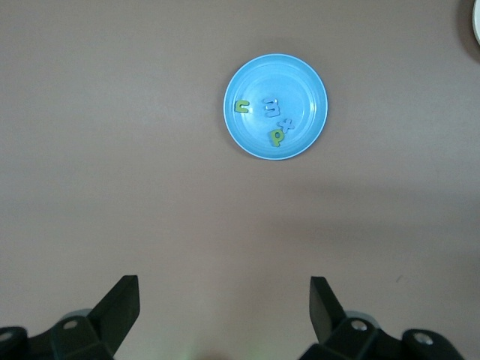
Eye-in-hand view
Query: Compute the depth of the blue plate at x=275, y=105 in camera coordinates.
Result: 57 centimetres.
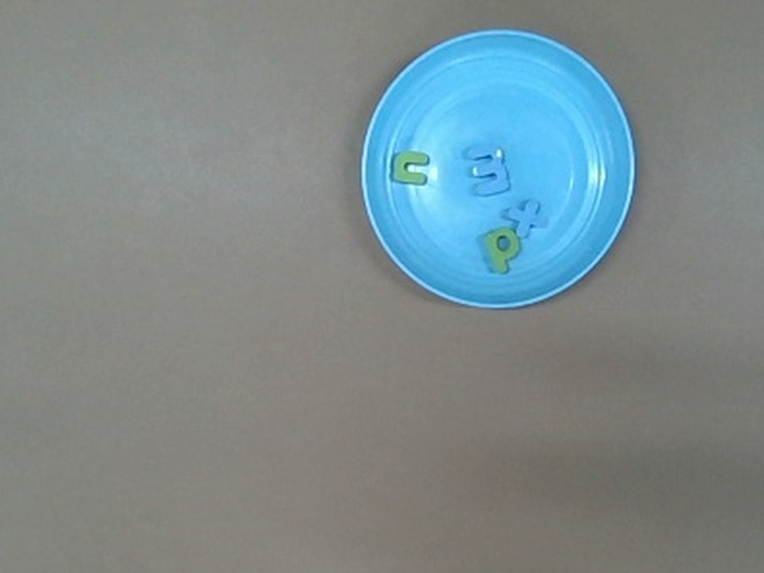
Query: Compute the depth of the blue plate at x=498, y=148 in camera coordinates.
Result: 56 centimetres.
